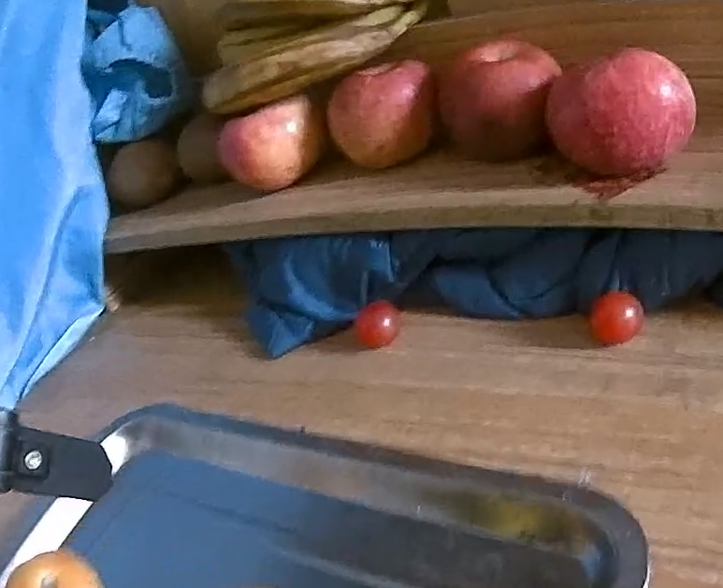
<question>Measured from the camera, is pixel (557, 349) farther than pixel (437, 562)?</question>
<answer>Yes</answer>
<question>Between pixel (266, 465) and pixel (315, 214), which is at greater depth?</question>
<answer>Pixel (315, 214)</answer>
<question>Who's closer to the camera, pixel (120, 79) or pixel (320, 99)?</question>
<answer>Pixel (320, 99)</answer>
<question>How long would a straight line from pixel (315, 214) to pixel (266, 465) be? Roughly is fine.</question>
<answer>141 mm</answer>
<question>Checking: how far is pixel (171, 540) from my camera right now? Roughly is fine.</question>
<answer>307 mm</answer>
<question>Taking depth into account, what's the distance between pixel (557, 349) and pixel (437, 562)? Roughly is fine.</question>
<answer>127 mm</answer>
